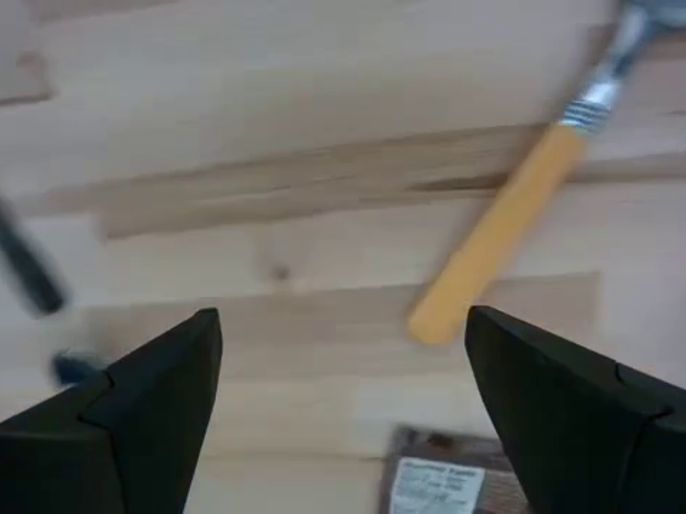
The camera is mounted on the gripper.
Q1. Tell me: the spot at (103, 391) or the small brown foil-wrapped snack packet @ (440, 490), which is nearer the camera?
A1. the spot at (103, 391)

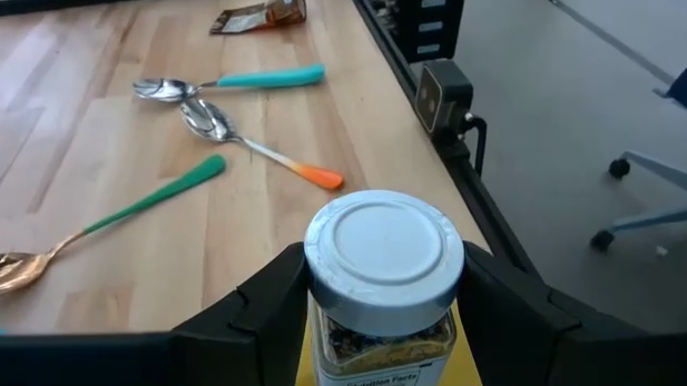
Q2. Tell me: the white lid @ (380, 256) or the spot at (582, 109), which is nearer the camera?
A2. the white lid @ (380, 256)

